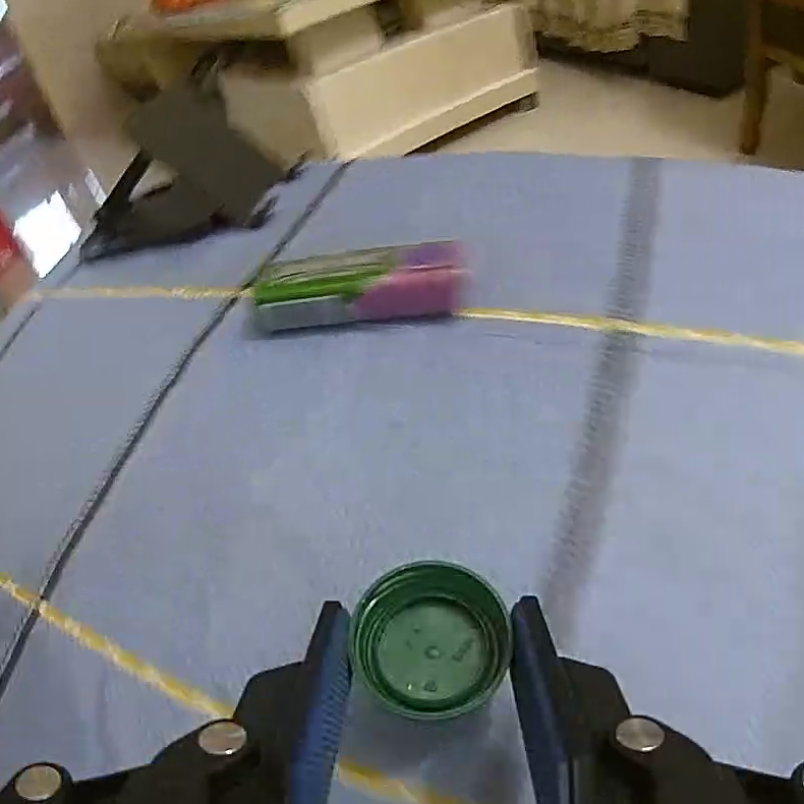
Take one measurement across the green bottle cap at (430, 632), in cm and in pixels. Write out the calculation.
Actual span ≈ 3.2 cm
Edge pixels: (430, 560), (430, 721)
Span in the image = 721 - 560 = 161 px
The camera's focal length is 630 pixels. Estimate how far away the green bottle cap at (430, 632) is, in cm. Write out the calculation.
Depth = focal length * actual span / span in the image = 630 * 3.2 / 161 = 12.5 cm
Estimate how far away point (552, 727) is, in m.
0.082
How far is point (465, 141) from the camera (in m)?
1.256
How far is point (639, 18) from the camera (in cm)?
116.7
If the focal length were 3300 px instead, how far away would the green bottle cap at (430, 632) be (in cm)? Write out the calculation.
Depth = focal length * actual span / span in the image = 3300 * 3.2 / 161 = 65.6 cm
